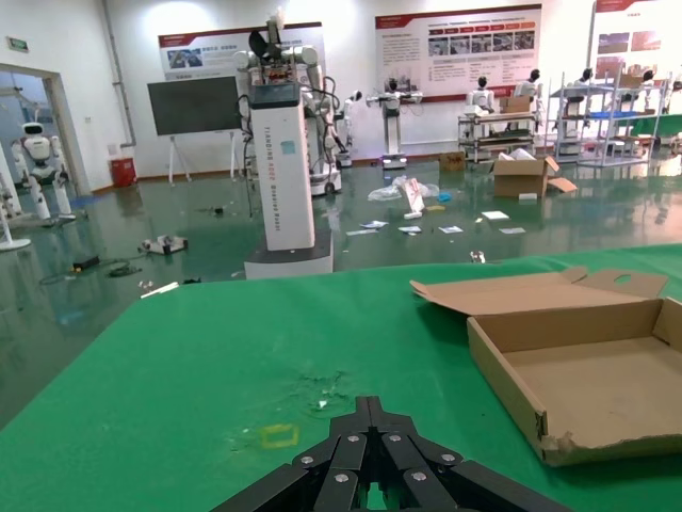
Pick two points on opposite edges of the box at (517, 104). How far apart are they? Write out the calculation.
Physical span: about 37.0 cm
Edge pixels: (500, 105), (530, 104)
Span in pixels = sqrt((530 - 500)^2 + (105 - 104)^2) = 30 px
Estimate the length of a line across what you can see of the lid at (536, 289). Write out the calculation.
Physical span: about 31.5 cm
Edge pixels: (427, 299), (666, 279)
Span in pixels = sqrt((666 - 427)^2 + (299 - 279)^2) = 240 px
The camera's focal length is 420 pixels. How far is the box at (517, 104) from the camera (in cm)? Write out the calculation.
Depth = focal length * physical span / span in pixels = 420 * 37.0 / 30 = 518.0 cm
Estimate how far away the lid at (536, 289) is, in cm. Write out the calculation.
Depth = focal length * physical span / span in pixels = 420 * 31.5 / 240 = 55.1 cm
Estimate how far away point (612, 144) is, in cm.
516.5
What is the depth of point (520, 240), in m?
3.062
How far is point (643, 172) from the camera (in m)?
4.726
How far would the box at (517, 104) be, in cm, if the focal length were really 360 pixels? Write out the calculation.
Depth = focal length * physical span / span in pixels = 360 * 37.0 / 30 = 444.0 cm
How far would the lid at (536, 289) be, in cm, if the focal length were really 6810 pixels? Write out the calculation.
Depth = focal length * physical span / span in pixels = 6810 * 31.5 / 240 = 893.8 cm
